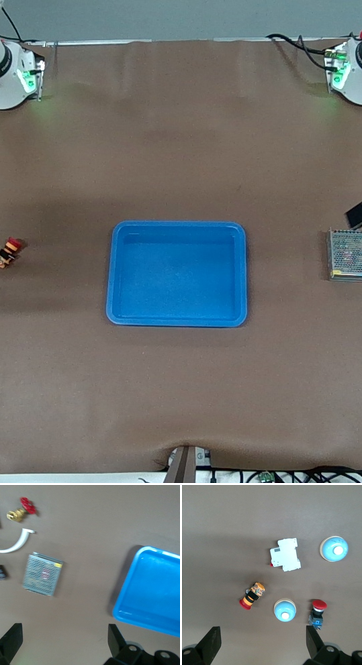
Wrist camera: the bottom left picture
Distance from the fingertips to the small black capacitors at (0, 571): 38.7 cm.
